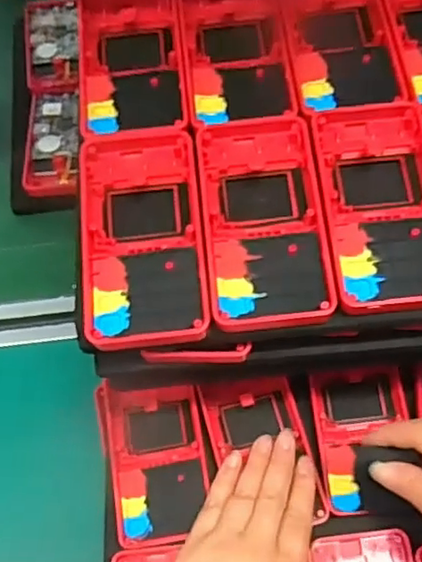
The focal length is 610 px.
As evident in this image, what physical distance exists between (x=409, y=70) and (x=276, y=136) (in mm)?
93

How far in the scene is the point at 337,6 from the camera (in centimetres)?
42.5

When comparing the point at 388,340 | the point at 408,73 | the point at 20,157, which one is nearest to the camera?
the point at 388,340

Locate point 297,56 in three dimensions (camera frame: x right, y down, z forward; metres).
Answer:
(0.054, -0.134, 0.397)

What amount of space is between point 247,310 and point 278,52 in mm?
177

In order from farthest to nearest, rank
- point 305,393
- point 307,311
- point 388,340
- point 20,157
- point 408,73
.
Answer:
1. point 20,157
2. point 305,393
3. point 408,73
4. point 388,340
5. point 307,311

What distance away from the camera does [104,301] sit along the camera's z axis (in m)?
0.32

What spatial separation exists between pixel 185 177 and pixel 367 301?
122mm

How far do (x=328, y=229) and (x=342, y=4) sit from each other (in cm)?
18.1

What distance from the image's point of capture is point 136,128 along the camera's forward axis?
0.38 metres

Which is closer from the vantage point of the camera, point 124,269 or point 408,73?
point 124,269

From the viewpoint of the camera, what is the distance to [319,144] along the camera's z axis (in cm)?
35.4

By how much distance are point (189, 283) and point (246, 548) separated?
0.498 ft

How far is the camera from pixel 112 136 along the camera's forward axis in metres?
0.37

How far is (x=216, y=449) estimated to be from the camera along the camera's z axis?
0.40m

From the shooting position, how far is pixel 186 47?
40.6cm

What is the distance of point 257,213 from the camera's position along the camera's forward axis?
35.6cm

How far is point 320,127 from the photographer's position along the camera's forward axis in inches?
14.16

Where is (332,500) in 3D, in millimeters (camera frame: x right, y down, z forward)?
(77, 139, 371)

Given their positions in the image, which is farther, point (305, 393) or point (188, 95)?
point (305, 393)

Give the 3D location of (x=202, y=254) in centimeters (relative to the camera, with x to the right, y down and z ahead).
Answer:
(-0.4, -1.2, 32.3)

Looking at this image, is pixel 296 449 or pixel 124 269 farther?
pixel 296 449

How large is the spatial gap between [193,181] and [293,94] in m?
0.09
